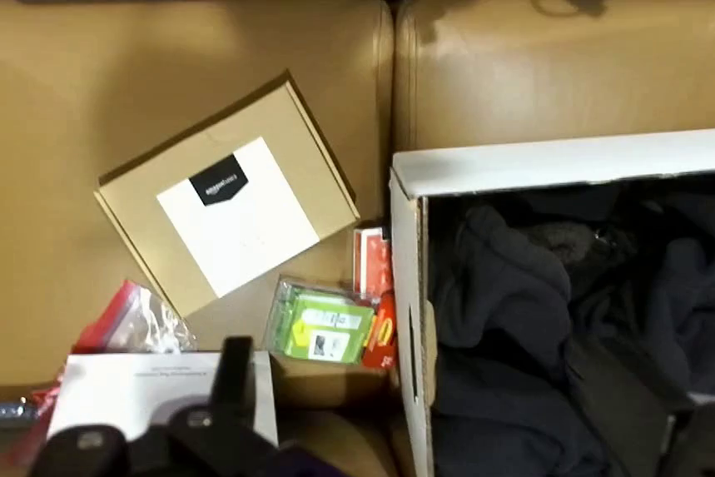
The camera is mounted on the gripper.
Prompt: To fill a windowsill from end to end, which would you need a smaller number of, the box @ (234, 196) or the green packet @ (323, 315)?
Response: the box

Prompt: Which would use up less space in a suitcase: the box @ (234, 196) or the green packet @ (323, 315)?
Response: the green packet

